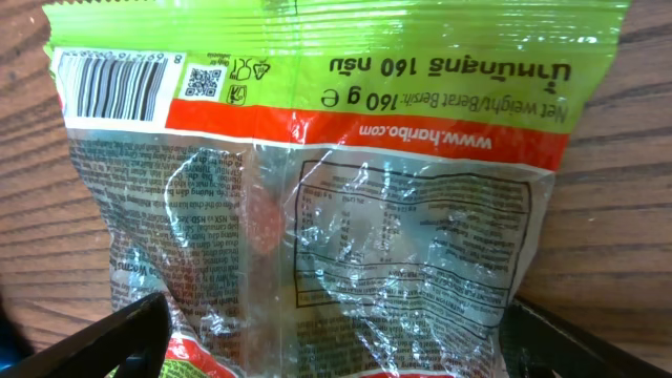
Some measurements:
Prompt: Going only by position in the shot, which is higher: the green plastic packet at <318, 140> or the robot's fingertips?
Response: In the shot, the green plastic packet at <318, 140> appears higher than the robot's fingertips.

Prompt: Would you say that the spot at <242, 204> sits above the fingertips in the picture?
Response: Yes.

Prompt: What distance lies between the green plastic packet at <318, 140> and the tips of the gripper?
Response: I'd put it at 4.8 centimetres.

